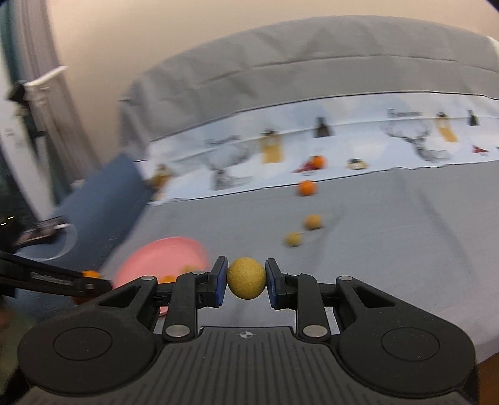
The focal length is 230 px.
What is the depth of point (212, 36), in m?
0.69
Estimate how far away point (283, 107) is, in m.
0.65
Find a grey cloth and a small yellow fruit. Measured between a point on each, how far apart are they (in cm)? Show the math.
Grey cloth: at (321, 56), depth ≈ 57.5 cm
Small yellow fruit: at (246, 277), depth ≈ 12.5 cm
Difference in the image plane ≈ 54.8 cm
Depth difference = 57.5 − 12.5 = 45.0 cm
Straight-line distance = √(difference in the image plane² + depth difference²) = √(54.8² + 45.0²) = 70.9 cm
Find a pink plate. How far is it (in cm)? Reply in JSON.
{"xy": [167, 256], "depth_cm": 46.0}
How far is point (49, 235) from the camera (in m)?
0.35
